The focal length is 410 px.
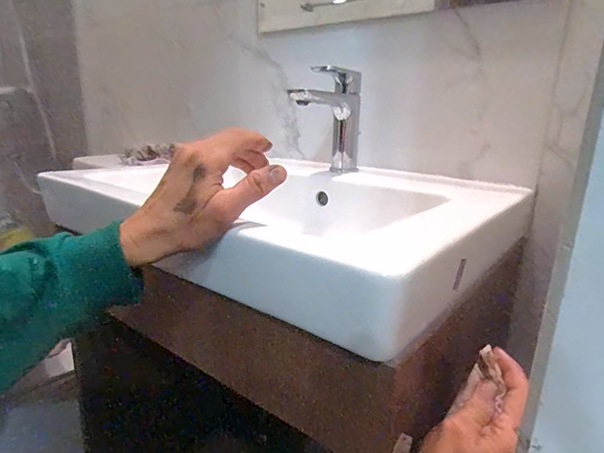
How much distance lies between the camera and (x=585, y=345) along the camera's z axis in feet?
0.277

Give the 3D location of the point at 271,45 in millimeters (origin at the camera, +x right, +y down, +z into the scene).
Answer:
(-58, -351, 794)

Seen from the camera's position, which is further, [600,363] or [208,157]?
[208,157]

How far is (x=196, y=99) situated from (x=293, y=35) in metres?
0.365

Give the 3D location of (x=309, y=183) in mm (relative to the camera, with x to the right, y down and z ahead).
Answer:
(12, -69, 659)

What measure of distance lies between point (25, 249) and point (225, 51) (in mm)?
792

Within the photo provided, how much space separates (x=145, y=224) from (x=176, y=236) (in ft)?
0.089

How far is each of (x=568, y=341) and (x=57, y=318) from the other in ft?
1.201

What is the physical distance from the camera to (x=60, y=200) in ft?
1.882

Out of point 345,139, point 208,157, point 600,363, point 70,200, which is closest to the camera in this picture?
point 600,363

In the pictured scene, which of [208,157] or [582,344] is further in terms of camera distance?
[208,157]

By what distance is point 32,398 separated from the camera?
756 mm

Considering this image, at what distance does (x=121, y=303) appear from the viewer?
14.20 inches

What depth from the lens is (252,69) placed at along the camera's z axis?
85.6 cm

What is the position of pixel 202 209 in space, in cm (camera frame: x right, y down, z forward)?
(-7.6, -1.3, 31.2)

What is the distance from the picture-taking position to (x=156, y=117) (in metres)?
1.111

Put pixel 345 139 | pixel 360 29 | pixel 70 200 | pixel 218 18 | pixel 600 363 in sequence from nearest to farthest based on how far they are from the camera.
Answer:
pixel 600 363 → pixel 70 200 → pixel 345 139 → pixel 360 29 → pixel 218 18

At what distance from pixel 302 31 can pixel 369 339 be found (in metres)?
0.663

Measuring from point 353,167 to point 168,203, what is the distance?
0.411 m

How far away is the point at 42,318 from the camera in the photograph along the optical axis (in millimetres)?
333

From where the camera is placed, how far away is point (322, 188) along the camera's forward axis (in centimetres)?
64.9

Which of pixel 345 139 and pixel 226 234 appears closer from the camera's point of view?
pixel 226 234

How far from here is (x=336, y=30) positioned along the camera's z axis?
753mm
